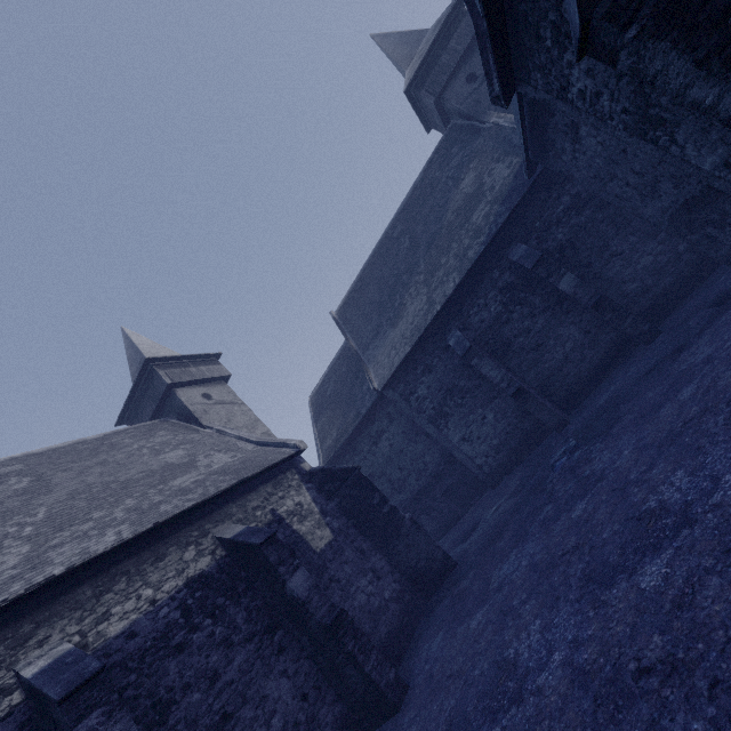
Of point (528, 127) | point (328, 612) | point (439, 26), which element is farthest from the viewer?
point (439, 26)

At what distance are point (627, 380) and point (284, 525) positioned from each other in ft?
39.0

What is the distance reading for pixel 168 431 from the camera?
15820 millimetres

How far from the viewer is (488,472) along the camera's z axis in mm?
16641

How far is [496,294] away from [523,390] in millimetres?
4259

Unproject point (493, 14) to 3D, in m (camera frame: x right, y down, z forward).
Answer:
(2.14, -5.84, 6.08)

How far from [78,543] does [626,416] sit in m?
13.6

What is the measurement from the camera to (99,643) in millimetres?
7133

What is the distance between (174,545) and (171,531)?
39cm

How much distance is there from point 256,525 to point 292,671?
3.77m

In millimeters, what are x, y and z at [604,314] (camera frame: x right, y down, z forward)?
(8511, -1808, 13000)

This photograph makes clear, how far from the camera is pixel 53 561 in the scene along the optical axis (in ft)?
25.1

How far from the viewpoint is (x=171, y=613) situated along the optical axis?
8.15 metres

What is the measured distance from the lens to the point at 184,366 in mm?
18328

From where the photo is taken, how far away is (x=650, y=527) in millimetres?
5406

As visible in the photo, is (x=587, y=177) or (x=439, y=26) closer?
(x=587, y=177)

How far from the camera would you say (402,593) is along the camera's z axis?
39.6 feet

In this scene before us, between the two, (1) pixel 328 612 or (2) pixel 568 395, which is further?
(2) pixel 568 395

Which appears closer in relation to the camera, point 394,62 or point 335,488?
point 335,488

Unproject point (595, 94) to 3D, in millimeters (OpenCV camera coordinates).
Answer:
(4277, -5042, 6793)

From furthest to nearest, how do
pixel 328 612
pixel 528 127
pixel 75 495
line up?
pixel 528 127
pixel 75 495
pixel 328 612

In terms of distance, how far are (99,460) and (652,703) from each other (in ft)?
49.4

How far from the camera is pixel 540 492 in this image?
1080 centimetres
